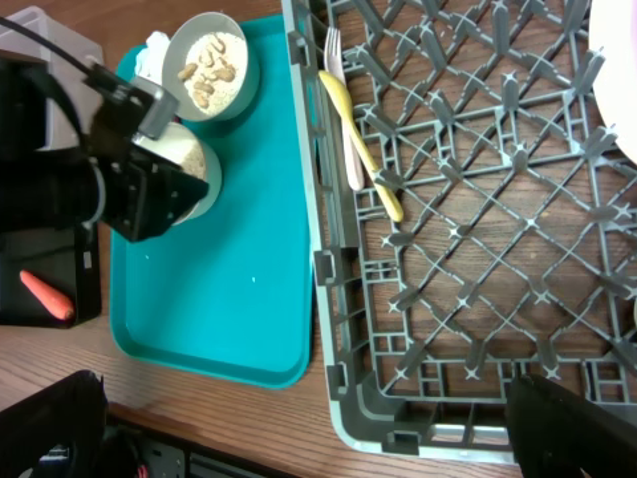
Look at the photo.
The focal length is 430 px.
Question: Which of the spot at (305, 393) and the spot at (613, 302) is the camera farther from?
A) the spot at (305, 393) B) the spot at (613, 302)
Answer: A

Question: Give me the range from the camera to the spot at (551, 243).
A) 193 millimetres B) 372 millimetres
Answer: B

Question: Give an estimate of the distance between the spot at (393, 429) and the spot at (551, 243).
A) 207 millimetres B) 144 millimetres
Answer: A

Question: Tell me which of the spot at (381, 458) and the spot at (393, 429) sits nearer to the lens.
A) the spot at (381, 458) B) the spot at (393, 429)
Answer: B

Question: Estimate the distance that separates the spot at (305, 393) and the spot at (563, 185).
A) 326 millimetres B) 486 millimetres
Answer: A

